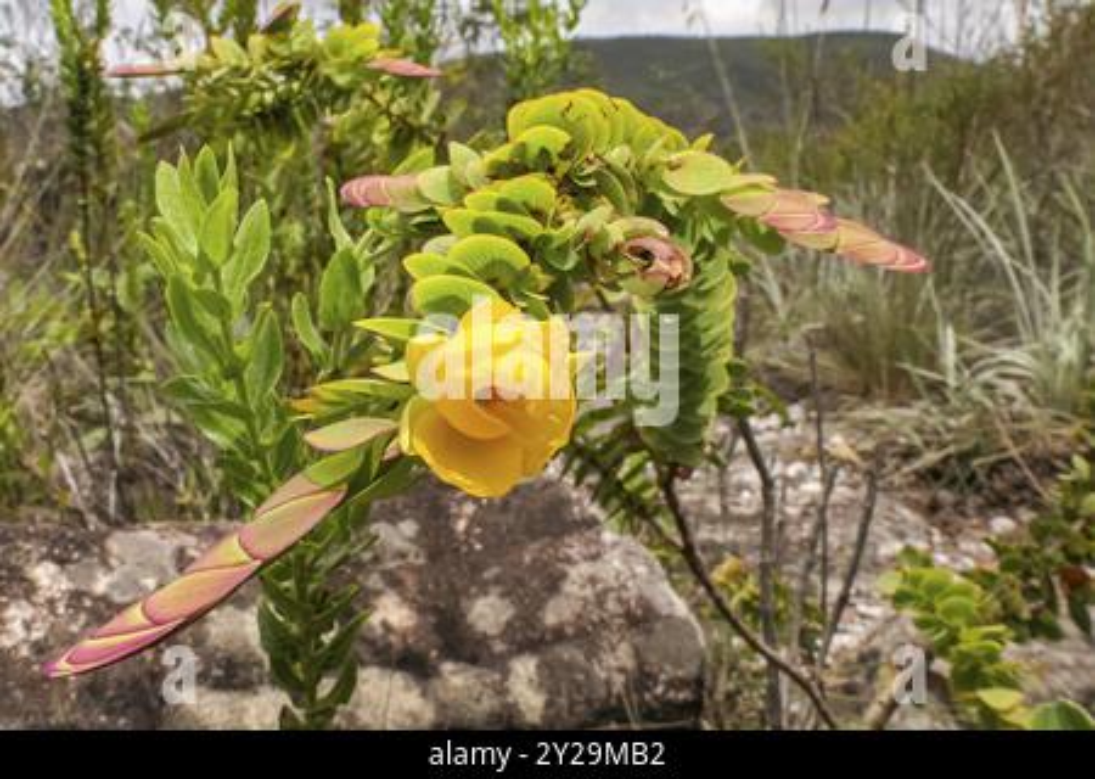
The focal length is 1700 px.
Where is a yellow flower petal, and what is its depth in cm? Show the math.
Position in the image: (463, 454)
Edges: (407, 422), (514, 483)
Size in the image = √((514 - 407)² + (483 - 422)²) = 123 px
Real size ≈ 3.8 cm
Depth = focal length · real size / size in the image = 1700 · 3.8 / 123 = 52.5 cm
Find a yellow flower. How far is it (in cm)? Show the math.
Position in the image: (490, 398)
Edges: (448, 483), (531, 320)
Size in the image = √((531 - 448)² + (483 - 320)²) = 183 px
Real size ≈ 5.5 cm
Depth = focal length · real size / size in the image = 1700 · 5.5 / 183 = 51.1 cm
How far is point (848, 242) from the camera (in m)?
0.615
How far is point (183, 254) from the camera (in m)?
0.661
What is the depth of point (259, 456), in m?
0.691
